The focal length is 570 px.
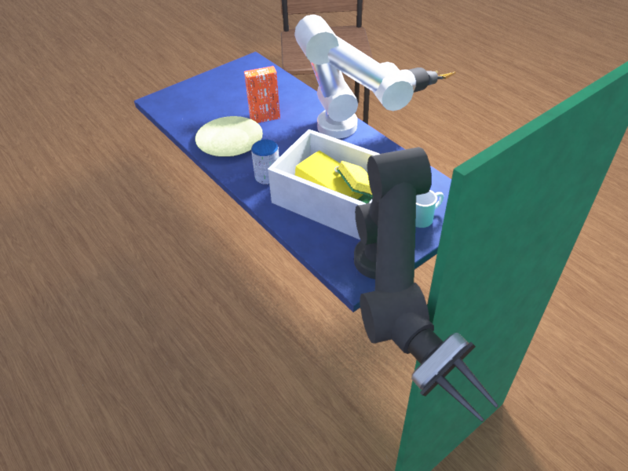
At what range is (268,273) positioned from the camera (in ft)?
7.903

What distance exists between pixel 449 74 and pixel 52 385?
1.752 m

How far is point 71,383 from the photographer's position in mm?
2072

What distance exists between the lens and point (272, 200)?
1551 millimetres

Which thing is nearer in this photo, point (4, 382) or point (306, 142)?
point (306, 142)

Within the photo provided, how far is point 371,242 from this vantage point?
1.279m

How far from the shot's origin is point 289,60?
8.977 feet

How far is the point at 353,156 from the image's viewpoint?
154.5 centimetres

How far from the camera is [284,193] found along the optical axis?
4.927 feet

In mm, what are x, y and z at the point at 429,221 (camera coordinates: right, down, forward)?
(301, -36, 1471)

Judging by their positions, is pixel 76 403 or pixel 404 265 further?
pixel 76 403

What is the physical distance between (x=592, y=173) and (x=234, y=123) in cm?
107.5

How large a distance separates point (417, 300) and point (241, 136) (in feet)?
3.180

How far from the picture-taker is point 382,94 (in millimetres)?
1559

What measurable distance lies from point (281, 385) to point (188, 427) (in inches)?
13.79

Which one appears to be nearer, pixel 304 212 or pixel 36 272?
pixel 304 212

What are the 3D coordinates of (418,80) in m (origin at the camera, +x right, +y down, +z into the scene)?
(0.304, -0.449, 1.638)
